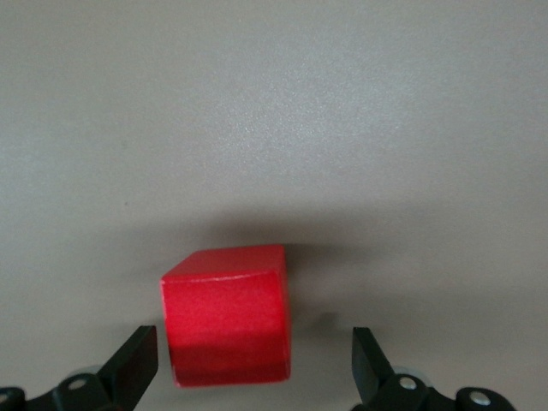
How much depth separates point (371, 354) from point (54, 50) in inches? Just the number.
1.6
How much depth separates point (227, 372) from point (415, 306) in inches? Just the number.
1.9
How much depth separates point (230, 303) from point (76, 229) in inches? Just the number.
2.1
